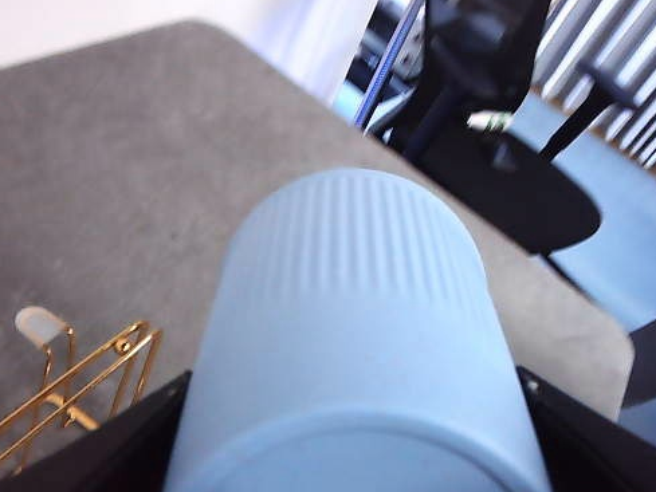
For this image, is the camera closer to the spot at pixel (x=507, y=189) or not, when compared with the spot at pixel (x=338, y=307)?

No

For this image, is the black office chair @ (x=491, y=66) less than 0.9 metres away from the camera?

No

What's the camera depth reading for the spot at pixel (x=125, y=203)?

0.654 metres

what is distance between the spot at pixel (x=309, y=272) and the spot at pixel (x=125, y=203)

0.587 metres

